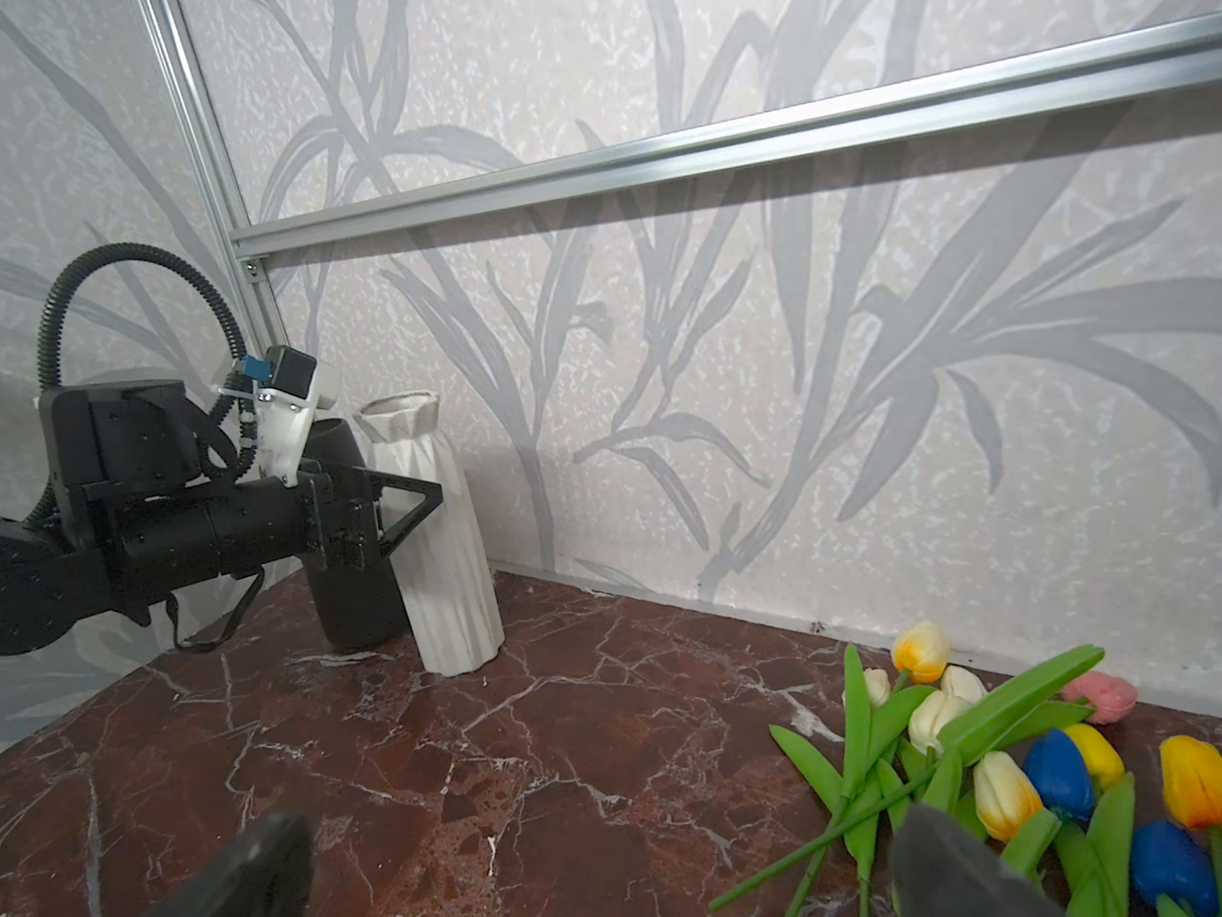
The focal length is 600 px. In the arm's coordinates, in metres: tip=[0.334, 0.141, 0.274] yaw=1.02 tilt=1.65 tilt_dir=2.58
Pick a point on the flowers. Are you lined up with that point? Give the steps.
Flowers: pixel (1056, 785)
Going straight down, the gripper lands: below the picture
Error right in the picture ≈ 0.242 m
Error up in the picture ≈ 0.193 m
Picture right, in the arm's axes = (cos(yaw), sin(yaw)) = (cos(1.02), sin(1.02)) = (0.523, 0.852)
Picture up, in the arm's axes = (-sin(yaw), cos(yaw)) = (-0.852, 0.523)
Move = error right · picture right + error up · picture up = 0.242 · (0.523, 0.852) + 0.193 · (-0.852, 0.523) = (-0.038, 0.307) m
Target = tip + move = (0.334, 0.141) + (-0.038, 0.307) = (0.296, 0.448) m
Distance to move = √((-0.038)² + 0.307²) = 0.309 m
Lined up (within 0.02 m)? 0.309 ≥ 0.02, so no
